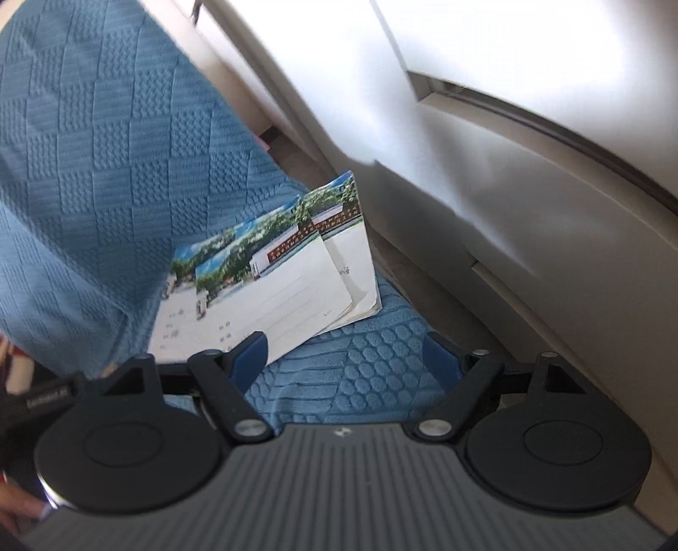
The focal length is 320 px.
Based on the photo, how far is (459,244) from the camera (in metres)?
0.34

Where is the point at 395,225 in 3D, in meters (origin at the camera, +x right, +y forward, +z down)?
(0.087, 0.534, -0.069)

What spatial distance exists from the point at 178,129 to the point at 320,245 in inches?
10.18

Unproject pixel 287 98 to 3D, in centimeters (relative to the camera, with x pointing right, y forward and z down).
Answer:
(-9.8, 47.1, -28.0)

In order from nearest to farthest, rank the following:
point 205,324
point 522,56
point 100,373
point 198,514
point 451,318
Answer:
point 198,514 < point 522,56 < point 205,324 < point 100,373 < point 451,318

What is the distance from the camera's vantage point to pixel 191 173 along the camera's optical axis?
0.39 metres

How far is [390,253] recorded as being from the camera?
2.353 ft

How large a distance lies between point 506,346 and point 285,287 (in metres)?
0.37

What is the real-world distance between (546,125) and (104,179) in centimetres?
48.6

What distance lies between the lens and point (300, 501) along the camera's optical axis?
3.8 cm

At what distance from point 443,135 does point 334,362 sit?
7.34 inches

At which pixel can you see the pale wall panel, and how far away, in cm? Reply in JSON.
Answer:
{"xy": [529, 221], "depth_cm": 18.3}

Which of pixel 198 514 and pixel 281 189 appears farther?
pixel 281 189

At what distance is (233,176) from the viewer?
41.8 centimetres

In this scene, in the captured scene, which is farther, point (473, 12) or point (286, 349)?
point (286, 349)

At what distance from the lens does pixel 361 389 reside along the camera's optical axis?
0.21m

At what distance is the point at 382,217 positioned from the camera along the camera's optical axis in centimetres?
57.2

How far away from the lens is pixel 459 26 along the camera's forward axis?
0.11 metres
